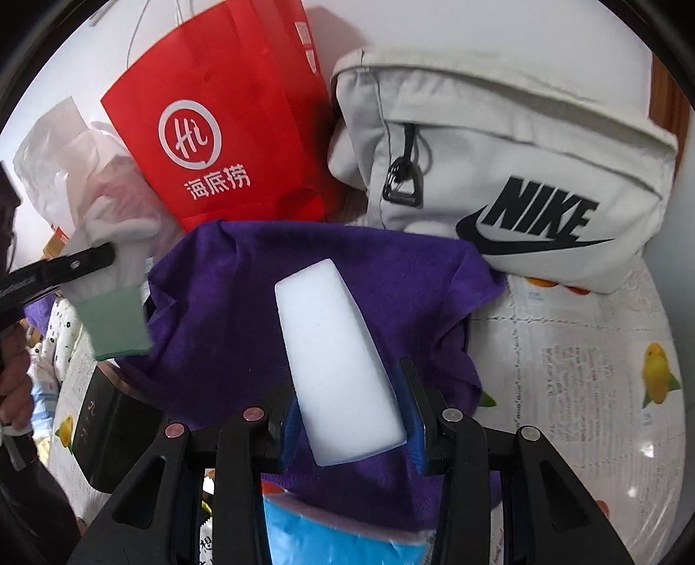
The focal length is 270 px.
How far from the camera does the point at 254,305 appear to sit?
24.9 centimetres

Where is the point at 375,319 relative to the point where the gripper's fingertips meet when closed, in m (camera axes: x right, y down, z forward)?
(0.017, -0.017, 0.085)

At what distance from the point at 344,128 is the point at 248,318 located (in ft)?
0.67

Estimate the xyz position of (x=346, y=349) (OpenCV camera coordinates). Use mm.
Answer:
(-2, 21, 102)

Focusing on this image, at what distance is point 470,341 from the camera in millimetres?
189

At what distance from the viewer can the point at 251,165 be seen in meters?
0.23

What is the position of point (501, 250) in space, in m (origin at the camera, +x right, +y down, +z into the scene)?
(0.118, -0.035, 0.188)

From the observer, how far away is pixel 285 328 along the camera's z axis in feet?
0.38

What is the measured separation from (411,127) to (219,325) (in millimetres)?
243

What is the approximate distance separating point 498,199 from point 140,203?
42.5 cm

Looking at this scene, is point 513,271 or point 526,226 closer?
point 526,226

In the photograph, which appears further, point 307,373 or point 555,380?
point 555,380

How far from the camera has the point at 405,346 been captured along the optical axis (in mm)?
196

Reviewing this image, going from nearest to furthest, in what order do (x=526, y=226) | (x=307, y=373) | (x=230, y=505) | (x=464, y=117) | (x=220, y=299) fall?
(x=230, y=505) → (x=307, y=373) → (x=464, y=117) → (x=526, y=226) → (x=220, y=299)

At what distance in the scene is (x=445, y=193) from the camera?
17.6cm

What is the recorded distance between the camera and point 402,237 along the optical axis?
0.725 ft

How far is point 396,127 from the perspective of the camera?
0.554ft

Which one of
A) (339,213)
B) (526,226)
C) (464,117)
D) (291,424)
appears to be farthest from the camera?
(339,213)

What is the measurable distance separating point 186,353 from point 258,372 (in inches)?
3.66

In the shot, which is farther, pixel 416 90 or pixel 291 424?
pixel 416 90

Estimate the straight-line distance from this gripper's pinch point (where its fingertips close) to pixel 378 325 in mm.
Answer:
85

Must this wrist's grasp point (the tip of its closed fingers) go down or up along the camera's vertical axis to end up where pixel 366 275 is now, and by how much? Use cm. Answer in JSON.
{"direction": "up", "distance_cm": 5.4}

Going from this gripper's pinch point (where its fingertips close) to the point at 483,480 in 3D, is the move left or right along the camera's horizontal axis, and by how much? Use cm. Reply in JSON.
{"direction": "right", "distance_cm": 3.0}

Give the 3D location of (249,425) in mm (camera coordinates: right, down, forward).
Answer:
(-31, 38, 68)

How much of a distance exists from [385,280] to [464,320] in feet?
0.27

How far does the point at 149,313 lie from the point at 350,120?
29.8 centimetres

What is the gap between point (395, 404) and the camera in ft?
0.29
